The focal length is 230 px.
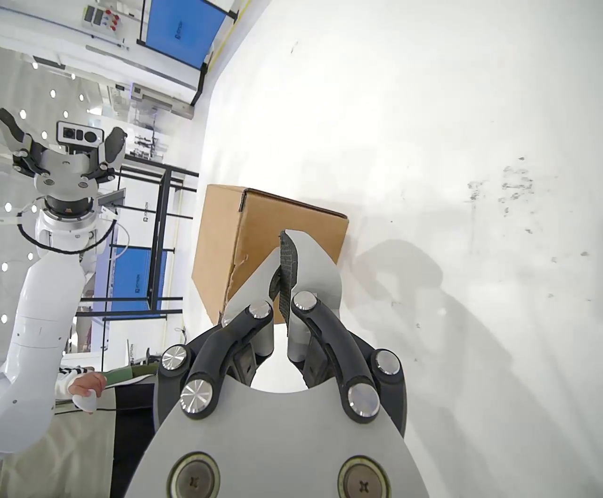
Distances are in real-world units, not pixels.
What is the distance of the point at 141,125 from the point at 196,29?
1.919 metres

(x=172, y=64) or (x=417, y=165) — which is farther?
(x=172, y=64)

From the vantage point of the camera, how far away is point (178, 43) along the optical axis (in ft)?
9.332

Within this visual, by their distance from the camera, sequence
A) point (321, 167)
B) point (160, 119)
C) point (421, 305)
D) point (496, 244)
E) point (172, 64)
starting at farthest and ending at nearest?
point (160, 119) → point (172, 64) → point (321, 167) → point (421, 305) → point (496, 244)

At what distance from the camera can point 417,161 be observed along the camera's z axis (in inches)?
4.79

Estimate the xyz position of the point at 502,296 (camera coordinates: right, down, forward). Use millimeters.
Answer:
(87, 19, 86)

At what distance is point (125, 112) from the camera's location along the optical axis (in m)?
3.759

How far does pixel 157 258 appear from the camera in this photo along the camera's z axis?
118.2 centimetres

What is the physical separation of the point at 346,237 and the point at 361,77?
0.121 metres

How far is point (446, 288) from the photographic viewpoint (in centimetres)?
10.4

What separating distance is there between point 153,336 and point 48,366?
3532 millimetres

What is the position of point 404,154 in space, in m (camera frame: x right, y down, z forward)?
(0.067, -0.055, 0.128)

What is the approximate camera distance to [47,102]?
3351mm

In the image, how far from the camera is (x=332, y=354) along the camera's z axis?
0.225 ft

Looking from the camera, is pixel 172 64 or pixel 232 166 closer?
pixel 232 166

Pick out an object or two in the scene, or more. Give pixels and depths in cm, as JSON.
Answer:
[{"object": "carton", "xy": [264, 226], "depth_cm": 12.4}]

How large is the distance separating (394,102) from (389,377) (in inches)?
5.99

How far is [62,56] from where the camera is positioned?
262.5 centimetres
